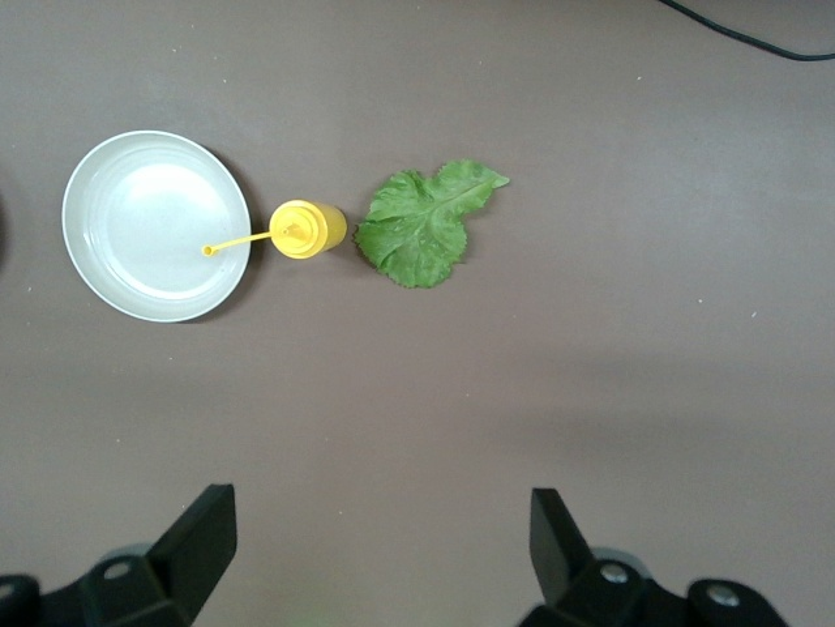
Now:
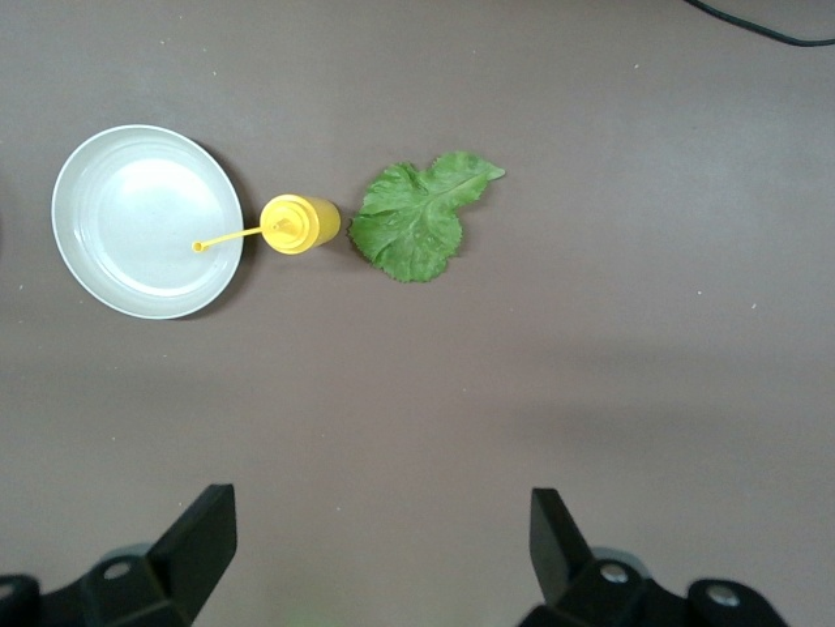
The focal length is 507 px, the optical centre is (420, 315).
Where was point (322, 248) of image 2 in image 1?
[329, 254]
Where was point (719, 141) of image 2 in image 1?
[719, 152]
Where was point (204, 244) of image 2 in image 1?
[213, 249]
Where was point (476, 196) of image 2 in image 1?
[481, 204]
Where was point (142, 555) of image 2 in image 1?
on the gripper
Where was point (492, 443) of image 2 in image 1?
[494, 448]
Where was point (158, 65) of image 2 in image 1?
[169, 72]
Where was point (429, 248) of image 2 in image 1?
[434, 255]
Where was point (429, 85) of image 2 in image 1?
[436, 94]
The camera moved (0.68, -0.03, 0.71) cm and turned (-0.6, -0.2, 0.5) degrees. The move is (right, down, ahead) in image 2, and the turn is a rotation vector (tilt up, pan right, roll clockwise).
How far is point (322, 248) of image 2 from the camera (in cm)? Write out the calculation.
In image 1: (329, 254)
Lens distortion: small
Corrected for the turn = (329, 254) rotated by (0.6, 0.2, -0.5) degrees = (330, 249)
Parallax in x = 330 - 322 = 8 px, too small to triangulate
Depth by eye: about 55.1 cm
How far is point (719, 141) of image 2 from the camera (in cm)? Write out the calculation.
In image 1: (719, 152)
Lens distortion: small
Corrected for the turn = (719, 152) rotated by (0.6, 0.2, -0.5) degrees = (721, 143)
Parallax in x = 721 - 719 = 2 px, too small to triangulate
Depth by eye: about 52.7 cm
